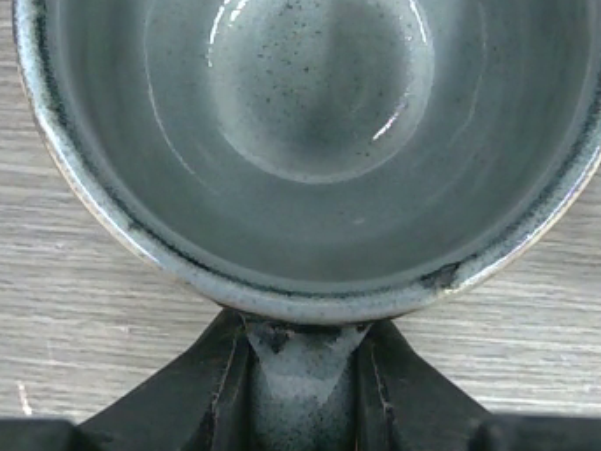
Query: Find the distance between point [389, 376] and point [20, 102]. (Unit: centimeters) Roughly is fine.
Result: I get 14cm.
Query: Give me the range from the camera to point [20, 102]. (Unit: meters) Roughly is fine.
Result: Its depth is about 0.19m.
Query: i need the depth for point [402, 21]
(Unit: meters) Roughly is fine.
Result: Roughly 0.14m from the viewpoint.
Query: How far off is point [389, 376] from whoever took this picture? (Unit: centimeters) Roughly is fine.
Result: Looks like 10cm.
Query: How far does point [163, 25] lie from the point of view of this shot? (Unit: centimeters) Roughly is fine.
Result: Roughly 12cm.
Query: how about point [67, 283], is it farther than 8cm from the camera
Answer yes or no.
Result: yes
